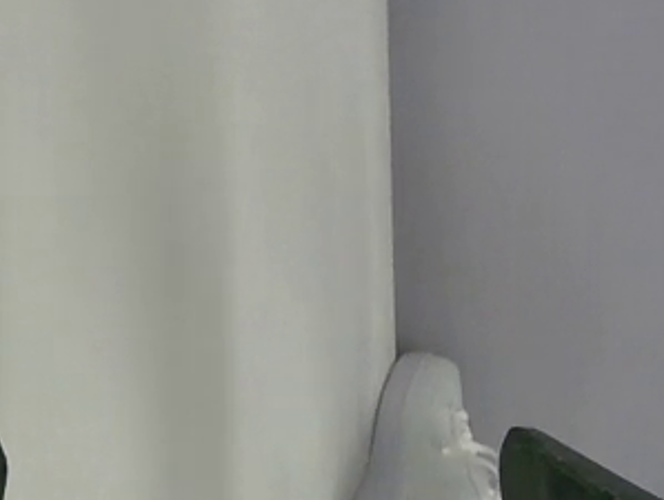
The range from the camera to the spot at (654, 165) is 84.4 cm.
Weighing the spot at (434, 183) against the spot at (449, 447) for camera distance, the nearer is the spot at (449, 447).
Looking through the camera, the spot at (600, 67) is about 87.0 cm away.
The spot at (580, 261) lies at roughly 86.1 cm from the camera.
The camera is separated from the spot at (369, 170) by 82.0 cm.
Taking depth into account, the spot at (369, 170) and the spot at (434, 183) are 12.5 cm apart.
